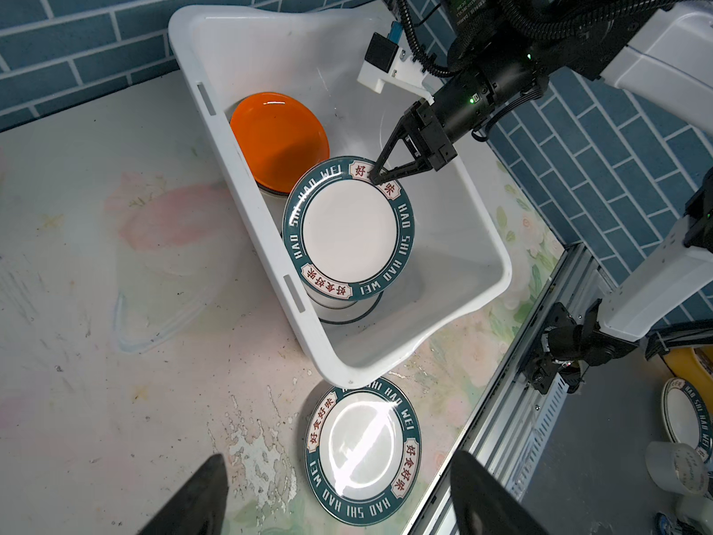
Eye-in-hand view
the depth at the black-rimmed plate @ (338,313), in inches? Roughly 17.9 in
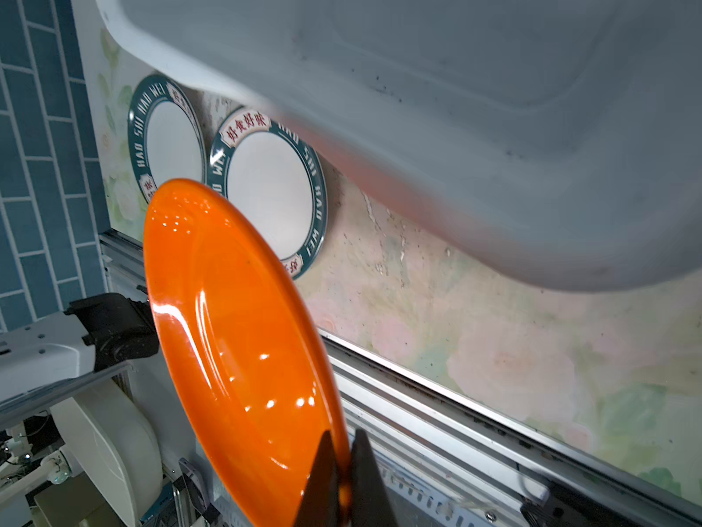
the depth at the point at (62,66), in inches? Roughly 19.7 in
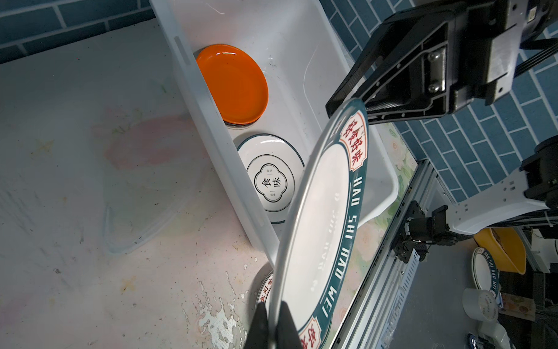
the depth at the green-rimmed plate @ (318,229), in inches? Roughly 6.3 in
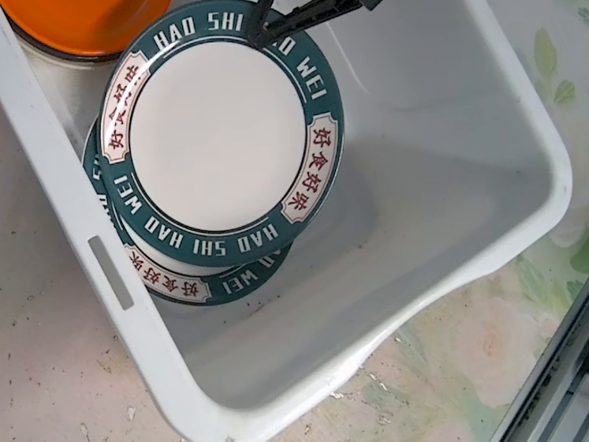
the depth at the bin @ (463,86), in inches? Roughly 17.1 in
